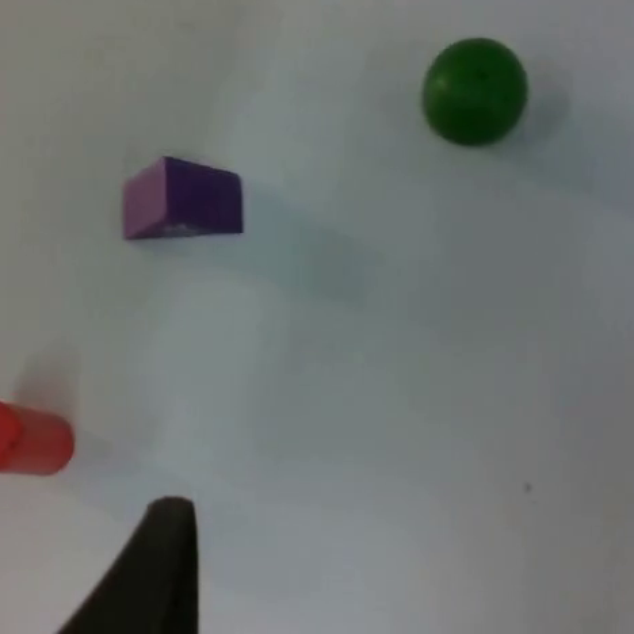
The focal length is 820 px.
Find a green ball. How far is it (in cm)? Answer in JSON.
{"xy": [476, 92], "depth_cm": 34.3}
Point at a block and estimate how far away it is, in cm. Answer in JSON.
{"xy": [183, 198], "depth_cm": 36.9}
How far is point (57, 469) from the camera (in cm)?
37.7
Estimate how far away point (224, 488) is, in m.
0.37
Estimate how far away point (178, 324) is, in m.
0.39
